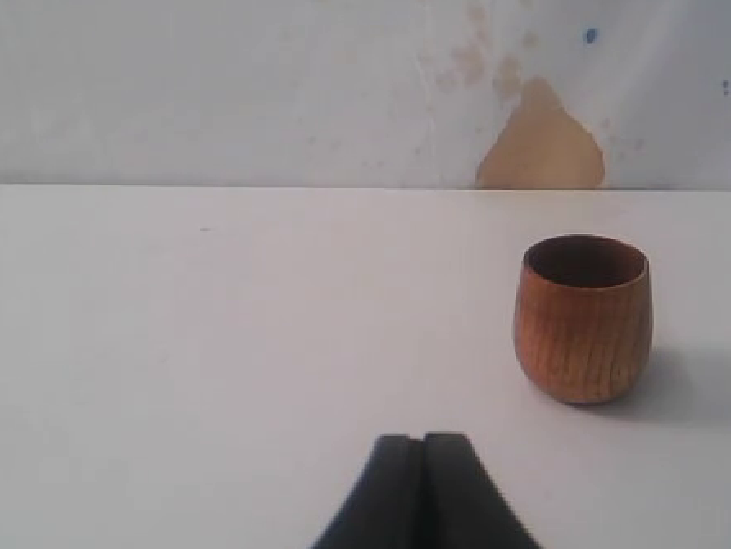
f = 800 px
**Question:** From the camera, how far is pixel x=281, y=538?
**Answer:** 37.5 centimetres

**Question:** Depth estimate for the wooden cup @ x=584, y=318, please.
**Answer:** 40.9 centimetres

**Question:** Please tell me the depth of pixel x=523, y=222 as seen from the camera.
**Answer:** 67.0 centimetres

**Question:** distance camera pixel x=35, y=122
**Answer:** 77.1 centimetres

**Question:** Tell me how far into the scene pixel x=458, y=351 sits, measured from the camera.
**Answer:** 50.2 centimetres

**Question:** Where along the depth axis is pixel x=507, y=77, counting from the camera?
**Answer:** 68.0 centimetres

**Question:** how far apart pixel x=458, y=351 and pixel x=281, y=538
**Answer:** 17.5 centimetres

